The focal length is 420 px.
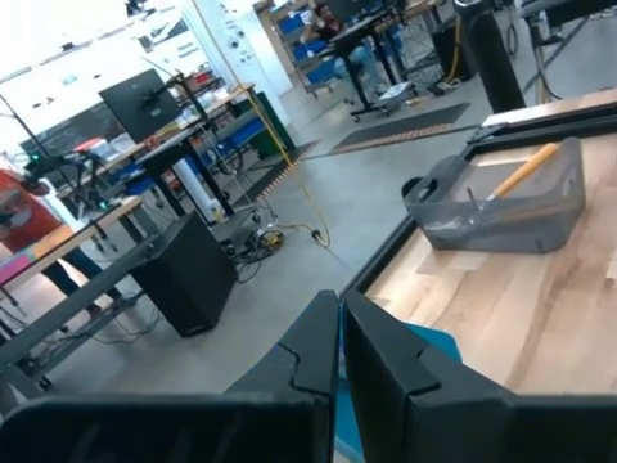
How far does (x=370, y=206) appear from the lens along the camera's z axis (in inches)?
115.90

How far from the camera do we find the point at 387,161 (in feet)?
11.48

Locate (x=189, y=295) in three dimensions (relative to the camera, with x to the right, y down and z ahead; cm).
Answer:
(-68.8, 36.8, 239.1)

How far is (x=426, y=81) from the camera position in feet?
15.31

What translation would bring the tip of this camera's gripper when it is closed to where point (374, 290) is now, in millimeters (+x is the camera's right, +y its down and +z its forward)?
(84, 62, 476)

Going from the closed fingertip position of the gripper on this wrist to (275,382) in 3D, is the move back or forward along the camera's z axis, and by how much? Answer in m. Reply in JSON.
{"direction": "back", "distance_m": 0.049}

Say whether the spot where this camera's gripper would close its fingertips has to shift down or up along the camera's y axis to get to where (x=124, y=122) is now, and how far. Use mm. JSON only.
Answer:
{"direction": "up", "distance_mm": 777}

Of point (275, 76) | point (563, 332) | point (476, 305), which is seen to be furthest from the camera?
point (275, 76)

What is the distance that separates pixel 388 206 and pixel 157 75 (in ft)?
6.85

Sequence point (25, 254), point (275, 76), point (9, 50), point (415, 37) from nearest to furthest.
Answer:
1. point (25, 254)
2. point (9, 50)
3. point (415, 37)
4. point (275, 76)

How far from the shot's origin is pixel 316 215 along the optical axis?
3.27 m

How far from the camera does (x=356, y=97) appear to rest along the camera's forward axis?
5502mm

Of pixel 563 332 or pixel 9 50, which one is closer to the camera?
pixel 563 332

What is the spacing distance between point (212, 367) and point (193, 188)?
6.514 feet

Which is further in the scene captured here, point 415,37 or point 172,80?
point 415,37

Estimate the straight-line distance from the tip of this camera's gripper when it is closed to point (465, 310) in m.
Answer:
0.41

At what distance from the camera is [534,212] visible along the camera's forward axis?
1.543 feet

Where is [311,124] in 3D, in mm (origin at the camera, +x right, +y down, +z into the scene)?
(42, -1521, 5929)

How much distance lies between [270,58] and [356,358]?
6.52 m

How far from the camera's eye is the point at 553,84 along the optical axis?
9.982ft

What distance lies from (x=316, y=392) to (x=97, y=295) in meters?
2.80

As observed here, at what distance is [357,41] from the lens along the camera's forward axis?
14.406 ft

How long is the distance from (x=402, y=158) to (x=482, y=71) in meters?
1.46

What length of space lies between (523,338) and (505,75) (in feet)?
6.07

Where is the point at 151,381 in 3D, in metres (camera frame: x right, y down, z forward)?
(-0.897, 0.852, 2.338)

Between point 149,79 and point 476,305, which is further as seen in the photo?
point 149,79

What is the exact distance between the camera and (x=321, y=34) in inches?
184.10
